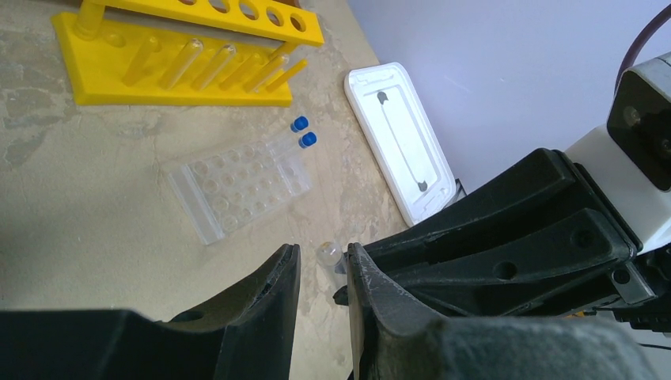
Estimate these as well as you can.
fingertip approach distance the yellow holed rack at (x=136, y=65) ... 0.182 m.
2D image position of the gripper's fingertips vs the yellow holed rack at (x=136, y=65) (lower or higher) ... Lower.
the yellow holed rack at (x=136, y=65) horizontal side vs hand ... Left.
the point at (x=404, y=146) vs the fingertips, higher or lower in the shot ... Higher.
